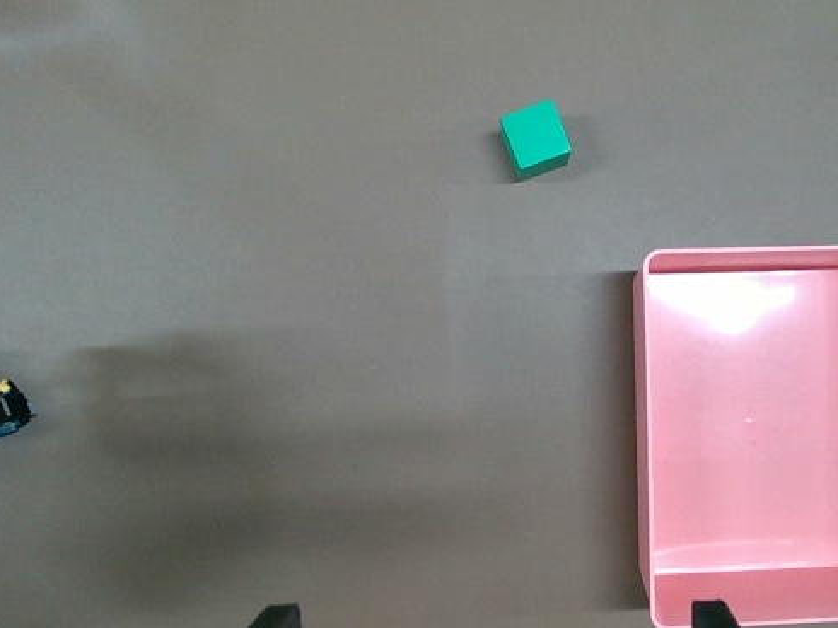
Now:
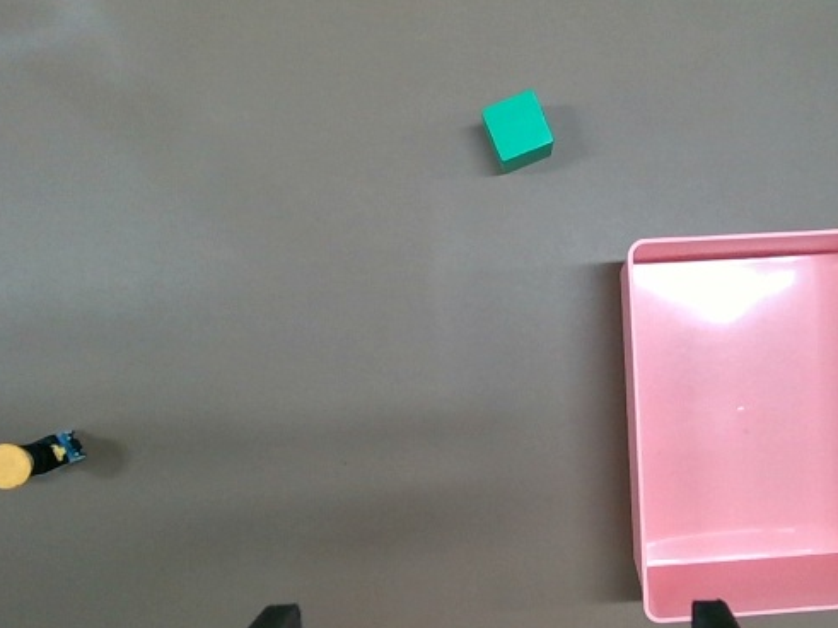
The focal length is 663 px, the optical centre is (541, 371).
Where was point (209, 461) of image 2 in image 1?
[218, 459]
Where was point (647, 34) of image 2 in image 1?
[665, 48]
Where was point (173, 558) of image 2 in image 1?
[179, 556]
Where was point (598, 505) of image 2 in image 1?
[605, 513]
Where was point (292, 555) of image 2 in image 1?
[298, 555]
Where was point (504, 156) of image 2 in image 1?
[522, 164]
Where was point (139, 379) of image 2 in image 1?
[150, 376]
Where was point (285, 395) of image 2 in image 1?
[297, 395]
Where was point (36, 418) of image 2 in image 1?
[47, 412]
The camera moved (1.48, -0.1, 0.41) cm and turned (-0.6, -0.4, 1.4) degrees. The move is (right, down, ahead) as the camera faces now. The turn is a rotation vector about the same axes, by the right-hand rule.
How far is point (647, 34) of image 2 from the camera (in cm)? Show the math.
Match in image 1: (665, 48)
Lens distortion: small
Corrected for the turn = (665, 48) rotated by (0.6, 0.4, -1.4) degrees = (662, 36)
Shift in x = 662 − 647 = 15 px
Pixels from centre = 662 − 541 = 121 px
Depth = (focal length × move right − pixels from centre × move ahead) / shift = (663 × 1.48 − 121 × 0.41) / 15 = (981.24 − 49.61) / 15 = 931.63 / 15 = 62.1 cm
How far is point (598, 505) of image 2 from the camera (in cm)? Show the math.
Match in image 1: (605, 513)
Lens distortion: small
Corrected for the turn = (605, 513) rotated by (0.6, 0.4, -1.4) degrees = (613, 504)
Shift in x = 613 − 598 = 15 px
Pixels from centre = 613 − 541 = 72 px
Depth = (focal length × move right − pixels from centre × move ahead) / shift = (663 × 1.48 − 72 × 0.41) / 15 = (981.24 − 29.52) / 15 = 951.72 / 15 = 63.4 cm
